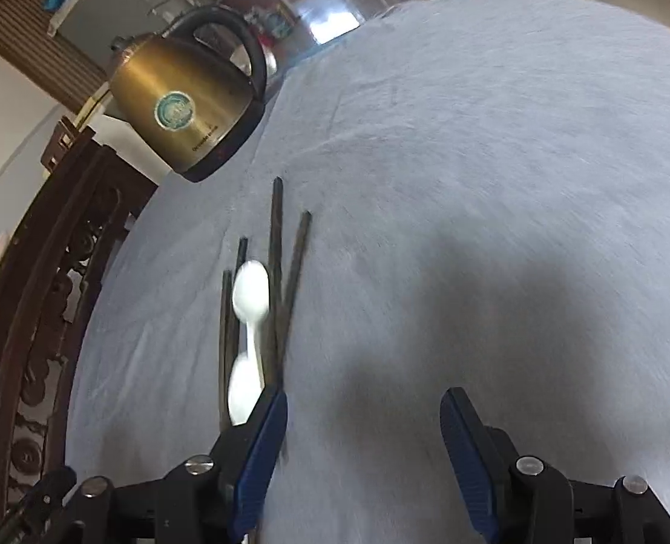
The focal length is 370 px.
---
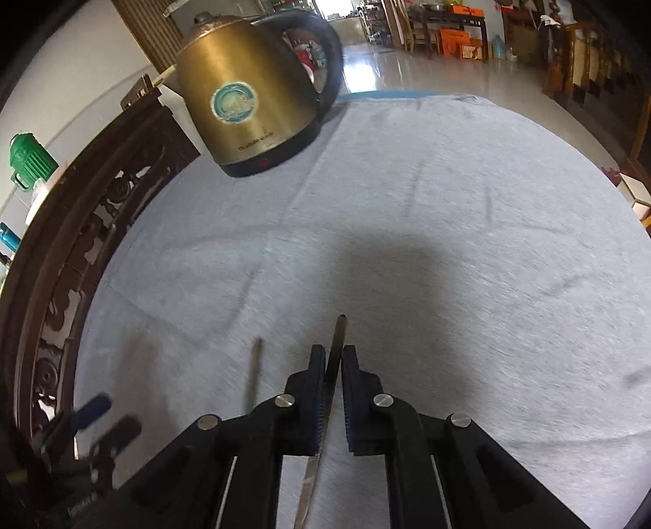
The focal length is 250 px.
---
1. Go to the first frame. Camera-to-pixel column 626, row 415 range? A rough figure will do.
Its depth is about 104 mm.
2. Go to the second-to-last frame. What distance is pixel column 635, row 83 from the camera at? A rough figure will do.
Its depth is about 165 mm.
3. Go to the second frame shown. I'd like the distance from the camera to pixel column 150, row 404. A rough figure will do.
The camera is 177 mm from pixel column 150, row 404.
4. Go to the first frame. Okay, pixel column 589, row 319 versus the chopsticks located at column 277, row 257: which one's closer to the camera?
pixel column 589, row 319
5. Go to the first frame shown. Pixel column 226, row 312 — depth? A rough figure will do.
I'd say 289 mm.
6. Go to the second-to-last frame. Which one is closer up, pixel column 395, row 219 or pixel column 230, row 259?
Pixel column 395, row 219 is nearer.
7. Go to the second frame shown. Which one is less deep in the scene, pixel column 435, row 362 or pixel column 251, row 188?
Pixel column 435, row 362 is in front.
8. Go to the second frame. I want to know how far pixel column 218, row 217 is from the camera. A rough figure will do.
Depth: 264 mm.
